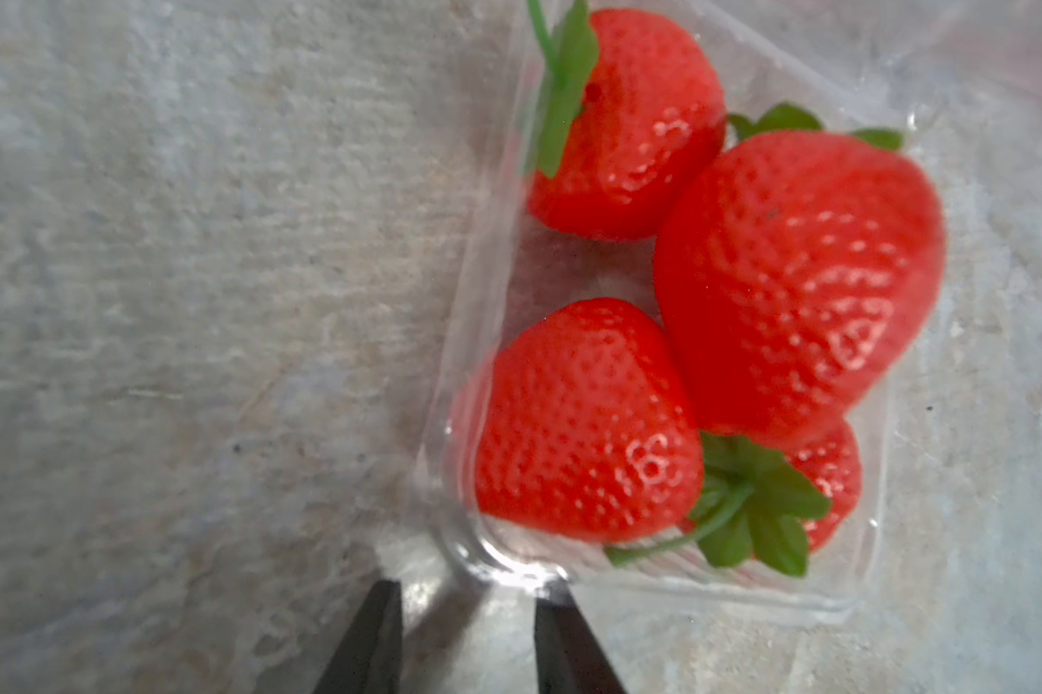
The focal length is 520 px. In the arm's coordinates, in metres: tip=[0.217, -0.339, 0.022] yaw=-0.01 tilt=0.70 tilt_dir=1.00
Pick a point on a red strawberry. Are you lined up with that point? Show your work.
Red strawberry: at (587, 452)
Where the gripper would land if lowered vertically: (449, 579)
Error right in the image ≈ 0.012 m
Error up in the image ≈ 0.026 m
Image right, in the arm's axes = (cos(yaw), sin(yaw)) = (cos(-0.01), sin(-0.01)) = (1.000, -0.010)
Image up, in the arm's axes = (-sin(yaw), cos(yaw)) = (0.010, 1.000)
Move = error right * image right + error up * image up = 0.012 * (1.000, -0.010) + 0.026 * (0.010, 1.000) = (0.012, 0.026) m
Target = tip + move = (0.217, -0.339) + (0.012, 0.026) = (0.229, -0.313) m
Distance to move = sqrt(0.012^2 + 0.026^2) = 0.029 m
Lined up (within 0.02 m)? 0.029 >= 0.02, so no
